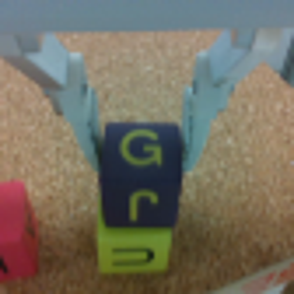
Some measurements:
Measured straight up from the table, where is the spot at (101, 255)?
Approx. 0.020 m.
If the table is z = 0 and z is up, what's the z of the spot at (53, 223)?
Approx. 0.000 m.
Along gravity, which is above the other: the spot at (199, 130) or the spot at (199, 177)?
The spot at (199, 130).
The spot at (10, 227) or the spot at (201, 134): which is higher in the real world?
The spot at (201, 134).
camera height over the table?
Approx. 0.190 m.
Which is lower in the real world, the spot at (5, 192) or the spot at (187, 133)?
The spot at (5, 192).
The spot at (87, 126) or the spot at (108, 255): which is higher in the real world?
The spot at (87, 126).
